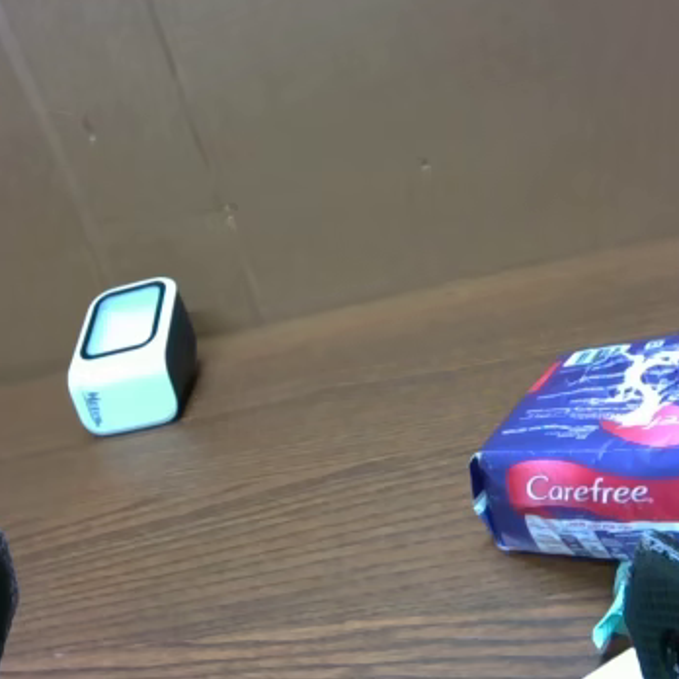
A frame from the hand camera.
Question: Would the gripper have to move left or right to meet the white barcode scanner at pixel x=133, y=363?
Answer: Left, that's it.

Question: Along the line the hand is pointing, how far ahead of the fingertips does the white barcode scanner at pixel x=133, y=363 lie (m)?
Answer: 0.388 metres more.

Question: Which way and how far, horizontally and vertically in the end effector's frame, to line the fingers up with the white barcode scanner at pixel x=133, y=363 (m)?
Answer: Shift 0.152 metres to the left and 0.167 metres down.

